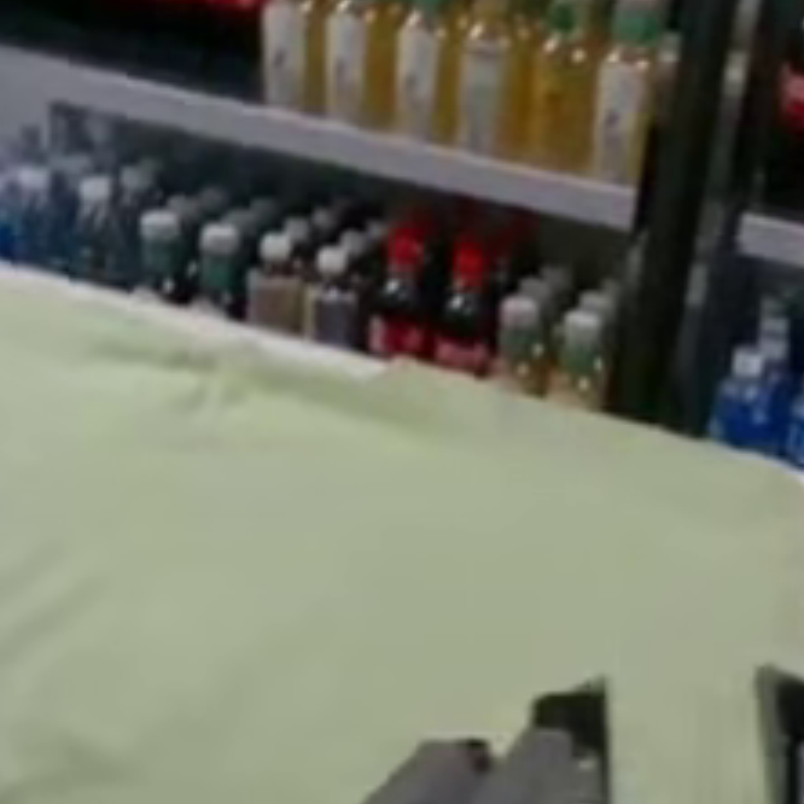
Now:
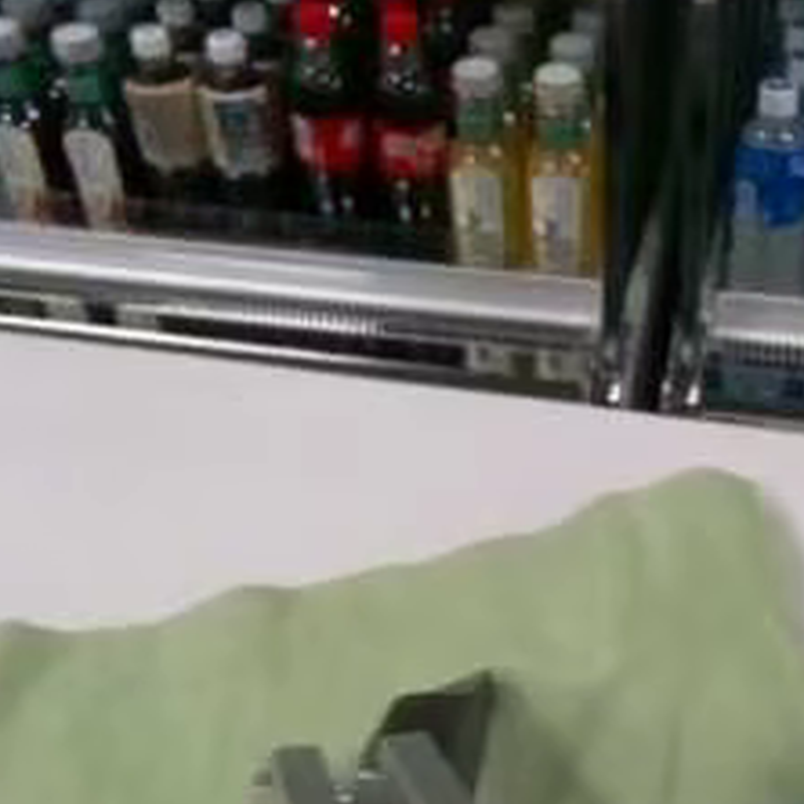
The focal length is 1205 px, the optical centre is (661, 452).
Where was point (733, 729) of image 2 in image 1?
[617, 523]
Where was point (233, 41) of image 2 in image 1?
[338, 256]
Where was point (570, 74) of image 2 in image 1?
[592, 320]
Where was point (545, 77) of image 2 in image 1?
[572, 319]
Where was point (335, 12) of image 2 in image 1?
[418, 249]
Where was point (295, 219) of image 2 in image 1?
hidden
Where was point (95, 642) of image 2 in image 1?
[303, 441]
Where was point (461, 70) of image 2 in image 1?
[508, 305]
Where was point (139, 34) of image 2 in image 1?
[269, 239]
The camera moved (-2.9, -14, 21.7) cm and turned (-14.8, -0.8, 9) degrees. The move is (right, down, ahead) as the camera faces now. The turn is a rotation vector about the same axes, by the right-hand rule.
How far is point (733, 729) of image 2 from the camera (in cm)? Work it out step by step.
Match in image 1: (617, 523)
Lens distortion: small
Without the rotation = (617, 523) rotated by (14.8, 0.8, -9) degrees = (620, 215)
Disparity in y = 215 - 729 = -514 px
Pixels from centre = 215 - 452 = -237 px
Depth = (focal length * move down - pixels from centre * move ahead) / disparity = (1205 * (-14) - (-237) * 21.7) / (-514) = (-16870 - (-5142.9)) / (-514) = -11727.1 / (-514) = 22.8 cm
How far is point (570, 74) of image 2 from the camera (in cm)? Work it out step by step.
Match in image 1: (592, 320)
Lens distortion: small
Without the rotation = (592, 320) rotated by (14.8, 0.8, -9) degrees = (558, 2)
Disparity in y = 2 - 74 = -72 px
Pixels from centre = 2 - 452 = -450 px
Depth = (focal length * move down - pixels from centre * move ahead) / disparity = (1205 * (-14) - (-450) * 21.7) / (-72) = (-16870 - (-9765)) / (-72) = -7105 / (-72) = 98.7 cm
